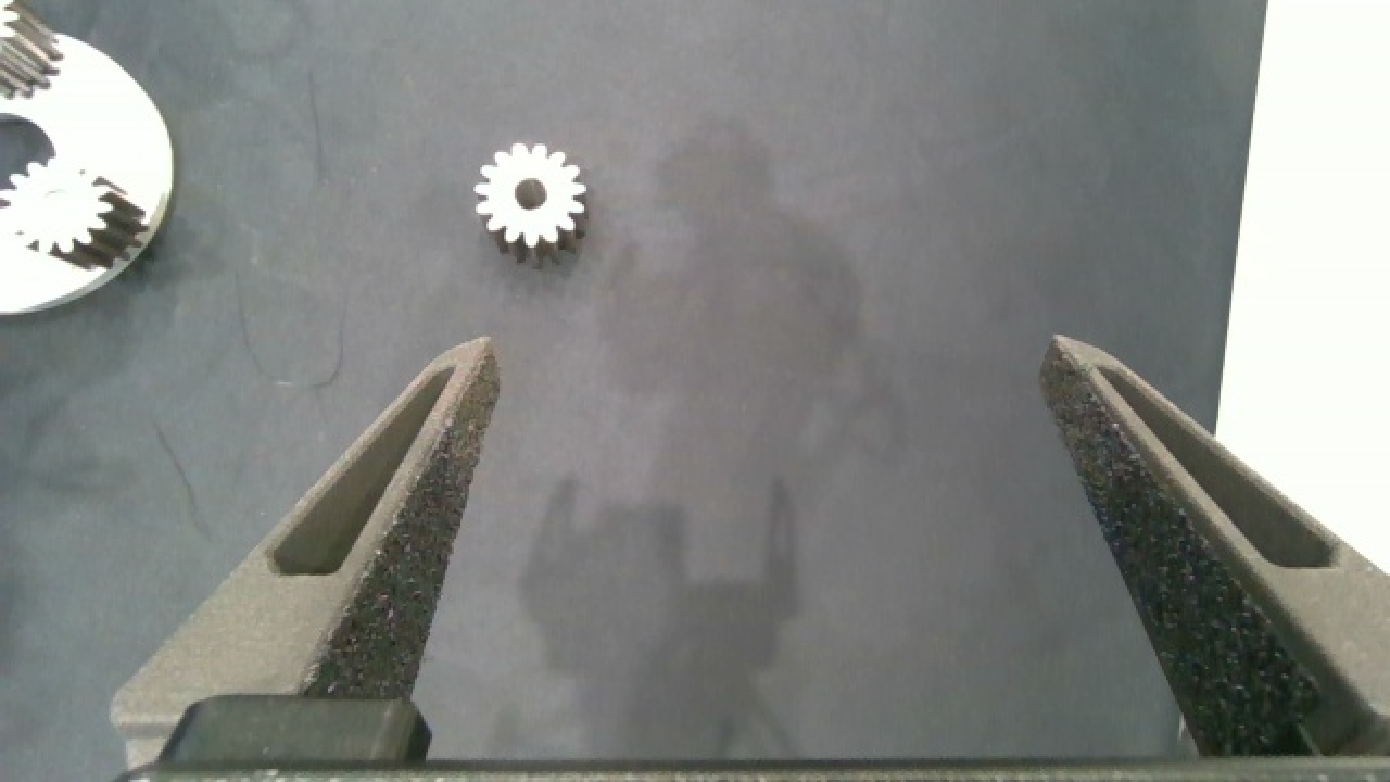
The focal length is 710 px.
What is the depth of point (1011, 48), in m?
0.406
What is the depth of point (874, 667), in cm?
35.0
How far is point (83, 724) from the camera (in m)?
0.305
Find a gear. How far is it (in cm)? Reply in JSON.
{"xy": [533, 207], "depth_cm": 34.4}
